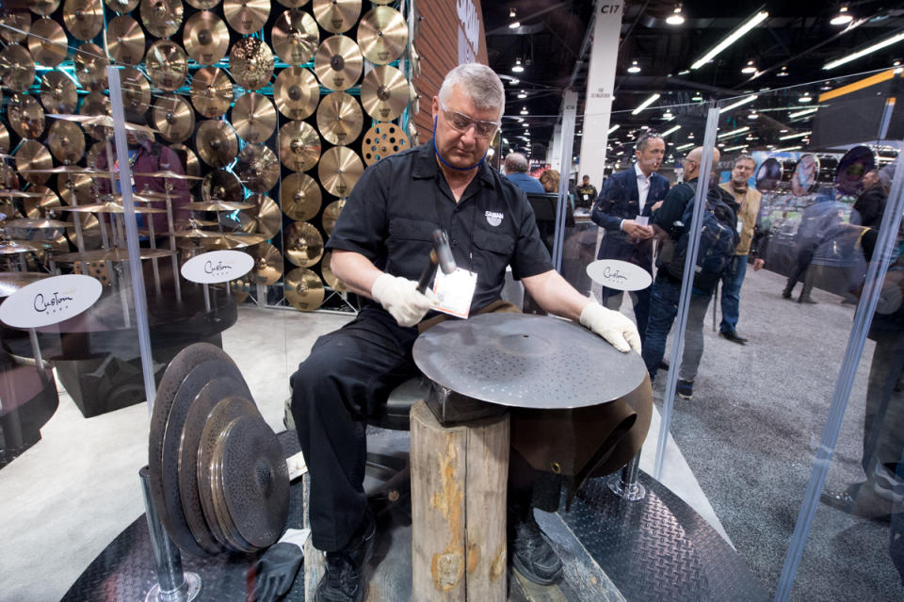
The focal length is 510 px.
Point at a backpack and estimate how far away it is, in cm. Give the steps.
Location: (709, 240)
Edges: (695, 287), (720, 188)
Apparent size = √((720 - 695)² + (287 - 188)²) = 102 px
Real size ≈ 39.6 cm
Depth = focal length · real size / apparent size = 510 · 39.6 / 102 = 198.0 cm
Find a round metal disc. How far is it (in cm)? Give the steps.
Location: (526, 361)
Edges: (413, 349), (645, 374)
Apparent size = √((645 - 413)² + (374 - 349)²) = 233 px
Real size ≈ 50.7 cm
Depth = focal length · real size / apparent size = 510 · 50.7 / 233 = 111.0 cm
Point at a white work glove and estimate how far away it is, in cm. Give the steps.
Location: (402, 299)
Edges: (374, 282), (426, 313)
Apparent size = √((426 - 374)² + (313 - 282)²) = 61 px
Real size ≈ 14.6 cm
Depth = focal length · real size / apparent size = 510 · 14.6 / 61 = 122.1 cm
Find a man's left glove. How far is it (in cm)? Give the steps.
Location: (611, 327)
Edges: (584, 308), (639, 346)
Apparent size = √((639 - 584)² + (346 - 308)²) = 67 px
Real size ≈ 17.4 cm
Depth = focal length · real size / apparent size = 510 · 17.4 / 67 = 132.4 cm
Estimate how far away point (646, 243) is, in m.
2.163
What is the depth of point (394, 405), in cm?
127.4
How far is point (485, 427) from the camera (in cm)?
112.0
